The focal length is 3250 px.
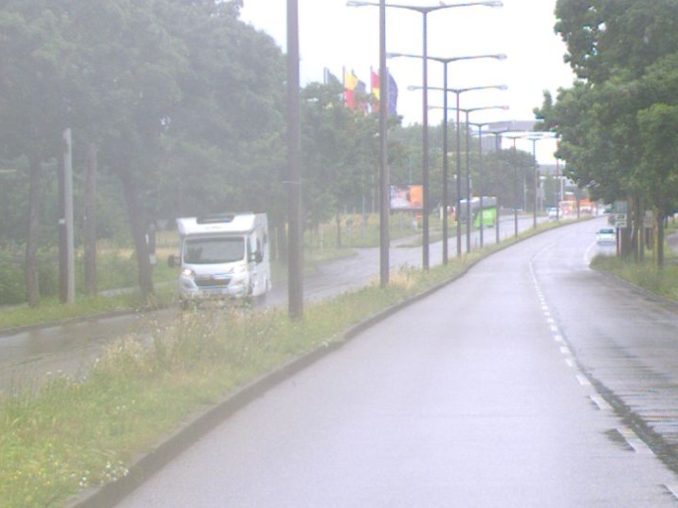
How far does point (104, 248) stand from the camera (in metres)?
16.7

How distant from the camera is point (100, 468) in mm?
18122

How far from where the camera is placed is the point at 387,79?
16.7m

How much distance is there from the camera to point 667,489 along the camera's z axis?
777 inches

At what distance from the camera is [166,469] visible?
19689 mm
